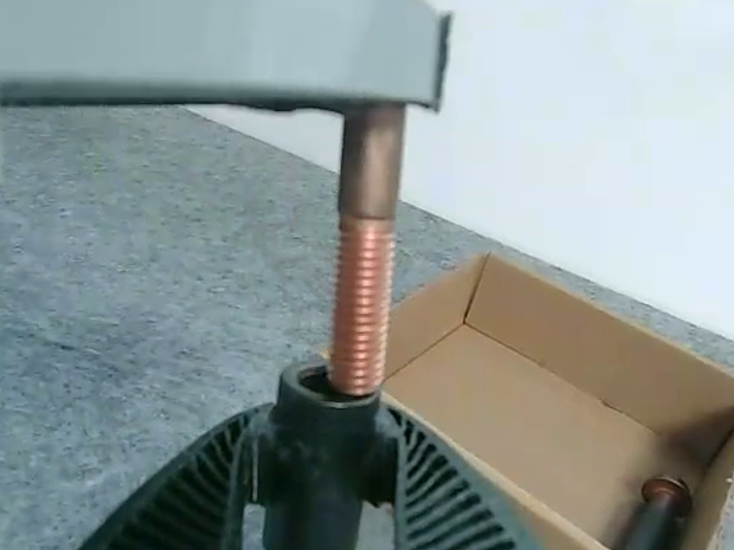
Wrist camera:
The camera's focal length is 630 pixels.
Question: Estimate the camera's range to the black sleeve at [314, 485].
1. 103 mm 2. 182 mm 3. 559 mm 4. 319 mm
Answer: 1.

Question: Where along the depth axis is point [610, 200], counting from the camera?
1. 444 mm 2. 250 mm
Answer: 1.

Question: Is the distance from the camera to point [535, 115] greater than the distance to point [481, 363]?
1. No 2. Yes
Answer: 2.

Question: Less than 29 mm from the camera: is that where point [156, 21] is?
1. No 2. Yes
Answer: 1.

Question: I need the actual distance from point [515, 436] to the black sleeve at [314, 485], not the on-screen one.
1. 222 mm 2. 320 mm
Answer: 1.

Question: i need the depth for point [729, 222]
1. 656 mm 2. 409 mm
Answer: 2.

Question: Kindly provide the distance between point [667, 34] and point [156, 21].
1. 718 mm 2. 413 mm
Answer: 2.

Question: What's the depth of point [515, 436] in this frame?
1. 2616 mm 2. 1279 mm 3. 306 mm 4. 625 mm
Answer: 3.

